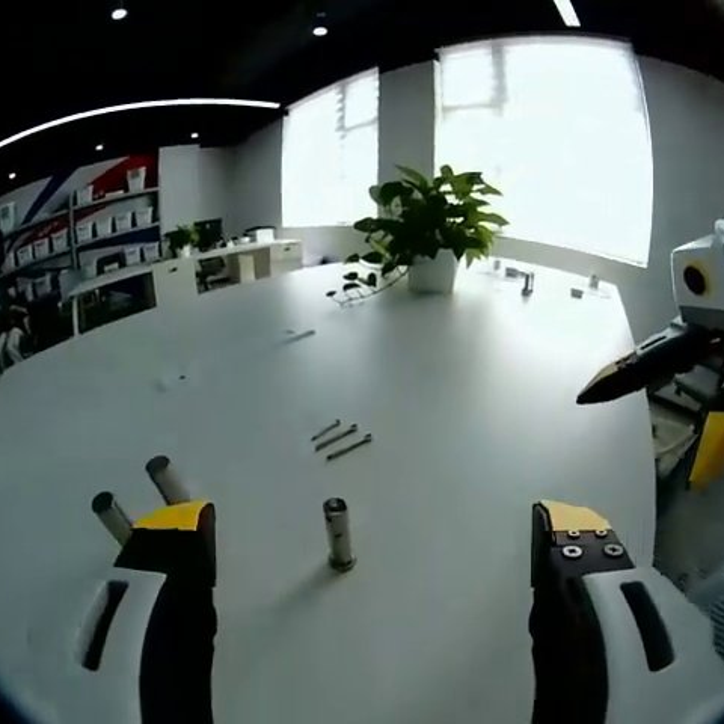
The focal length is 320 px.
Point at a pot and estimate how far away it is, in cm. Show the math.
Pixel: (432, 275)
Edge pixels: (409, 271), (456, 271)
Apparent size = 456 - 409 = 47 px
Actual size ≈ 13.0 cm
Distance = focal length × actual size / apparent size = 320 × 13.0 / 47 = 88.5 cm
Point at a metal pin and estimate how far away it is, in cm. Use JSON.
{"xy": [368, 436], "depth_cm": 31.1}
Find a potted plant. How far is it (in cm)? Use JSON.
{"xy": [432, 225], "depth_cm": 74.7}
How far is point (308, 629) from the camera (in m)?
0.14
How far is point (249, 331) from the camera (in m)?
0.59
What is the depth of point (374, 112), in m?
2.48
